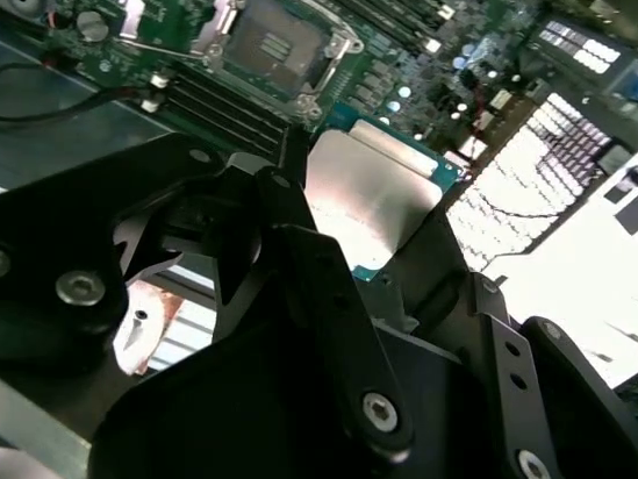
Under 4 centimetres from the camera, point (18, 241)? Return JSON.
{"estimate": false}
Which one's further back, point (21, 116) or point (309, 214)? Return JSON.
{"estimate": "point (21, 116)"}
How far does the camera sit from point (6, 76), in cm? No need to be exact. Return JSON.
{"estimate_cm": 28}
